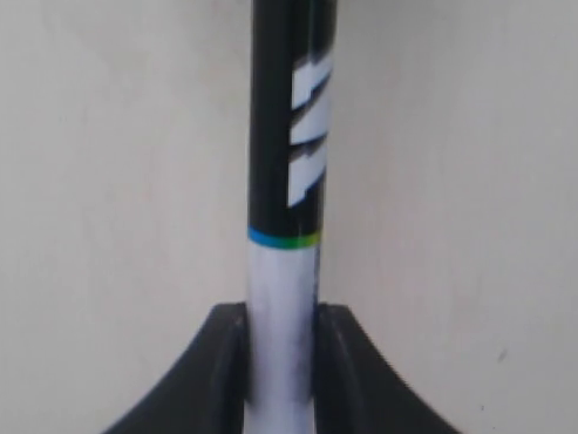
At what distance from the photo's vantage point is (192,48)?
14.3cm

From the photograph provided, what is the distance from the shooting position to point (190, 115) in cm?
14.8

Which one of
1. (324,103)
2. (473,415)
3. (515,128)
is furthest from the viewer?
(473,415)

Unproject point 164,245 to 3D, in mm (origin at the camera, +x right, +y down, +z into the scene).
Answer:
(-34, 8, 160)

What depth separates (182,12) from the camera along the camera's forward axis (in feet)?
0.462

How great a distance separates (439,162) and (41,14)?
107mm

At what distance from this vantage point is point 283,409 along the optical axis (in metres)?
0.107

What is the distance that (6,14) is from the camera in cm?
14.5

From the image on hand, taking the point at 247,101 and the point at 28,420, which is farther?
the point at 28,420

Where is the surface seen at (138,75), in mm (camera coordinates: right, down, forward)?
(-38, -36, 146)

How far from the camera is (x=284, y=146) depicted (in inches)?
3.60

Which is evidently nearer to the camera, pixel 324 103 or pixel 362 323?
pixel 324 103

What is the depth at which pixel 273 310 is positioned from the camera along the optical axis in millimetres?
101

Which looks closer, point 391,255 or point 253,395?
point 253,395

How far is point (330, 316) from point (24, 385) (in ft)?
0.385

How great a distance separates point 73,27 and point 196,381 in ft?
0.334

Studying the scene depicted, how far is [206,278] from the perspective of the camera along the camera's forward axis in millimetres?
161

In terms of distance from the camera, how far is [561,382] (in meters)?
0.159

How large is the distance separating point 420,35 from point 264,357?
3.27 inches

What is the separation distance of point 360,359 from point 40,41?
0.114m

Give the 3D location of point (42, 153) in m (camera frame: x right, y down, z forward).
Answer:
(-0.067, -0.017, 0.156)

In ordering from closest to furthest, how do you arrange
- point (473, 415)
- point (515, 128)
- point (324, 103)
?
point (324, 103) → point (515, 128) → point (473, 415)
